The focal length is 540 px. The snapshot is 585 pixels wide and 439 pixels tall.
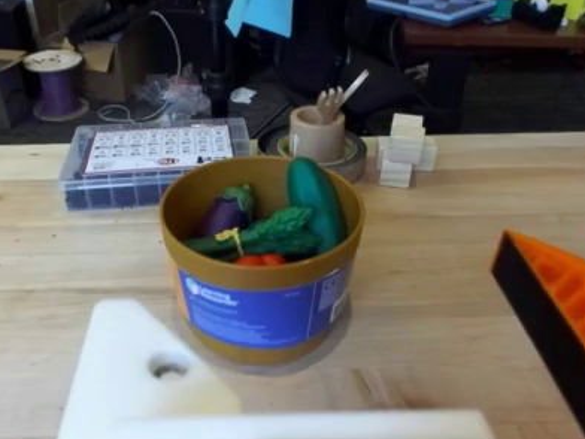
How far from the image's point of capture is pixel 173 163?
0.56 metres

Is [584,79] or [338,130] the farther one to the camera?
[584,79]

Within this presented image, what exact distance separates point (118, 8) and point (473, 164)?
9.820 ft

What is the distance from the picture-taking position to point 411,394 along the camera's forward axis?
369mm

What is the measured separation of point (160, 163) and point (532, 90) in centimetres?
319.4

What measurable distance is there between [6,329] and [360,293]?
0.28 metres

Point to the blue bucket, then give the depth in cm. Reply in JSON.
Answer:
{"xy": [261, 271], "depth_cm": 32.8}

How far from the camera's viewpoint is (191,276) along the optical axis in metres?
0.35

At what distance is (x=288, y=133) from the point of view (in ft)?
2.11

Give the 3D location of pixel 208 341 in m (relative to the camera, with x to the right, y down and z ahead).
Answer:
(-0.061, 0.087, 0.385)

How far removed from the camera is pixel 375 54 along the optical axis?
2057 millimetres

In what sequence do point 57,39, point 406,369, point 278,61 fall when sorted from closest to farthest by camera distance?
point 406,369
point 278,61
point 57,39

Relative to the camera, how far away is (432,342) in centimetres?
40.9

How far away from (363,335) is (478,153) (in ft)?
1.14

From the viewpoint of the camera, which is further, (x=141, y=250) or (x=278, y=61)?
(x=278, y=61)

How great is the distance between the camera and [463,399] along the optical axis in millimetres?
368

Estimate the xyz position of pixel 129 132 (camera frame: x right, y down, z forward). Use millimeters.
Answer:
(-190, -102, 619)

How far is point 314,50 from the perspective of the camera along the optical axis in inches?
73.20

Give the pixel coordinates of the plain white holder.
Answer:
(138, 381)
